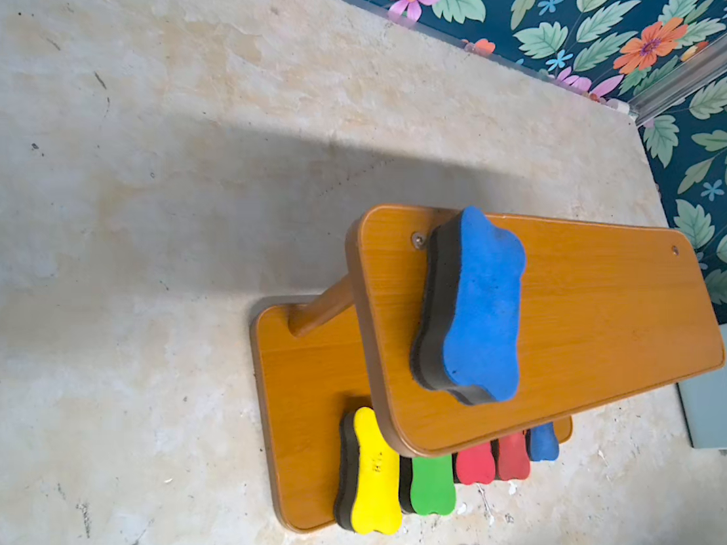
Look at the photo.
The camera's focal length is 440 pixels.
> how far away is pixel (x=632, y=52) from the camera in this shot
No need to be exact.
Approximately 65 centimeters.
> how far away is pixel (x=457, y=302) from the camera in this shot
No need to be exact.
Approximately 16 centimeters.
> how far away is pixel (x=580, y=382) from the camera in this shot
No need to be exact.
Approximately 22 centimeters.
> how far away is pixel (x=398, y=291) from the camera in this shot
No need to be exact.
Approximately 18 centimeters.
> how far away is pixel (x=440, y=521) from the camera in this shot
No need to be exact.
Approximately 31 centimeters.
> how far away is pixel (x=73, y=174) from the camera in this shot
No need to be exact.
Approximately 27 centimeters.
